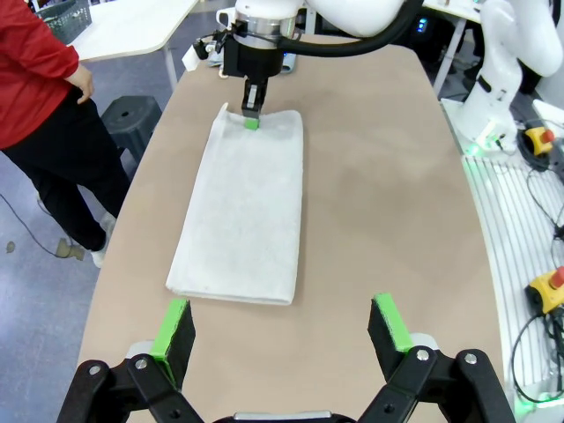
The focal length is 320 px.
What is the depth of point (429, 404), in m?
0.327
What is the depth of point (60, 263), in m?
1.343
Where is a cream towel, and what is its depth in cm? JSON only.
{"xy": [242, 211], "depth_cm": 47.6}
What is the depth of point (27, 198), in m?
1.541
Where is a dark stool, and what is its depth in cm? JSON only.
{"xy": [131, 114], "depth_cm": 129.7}
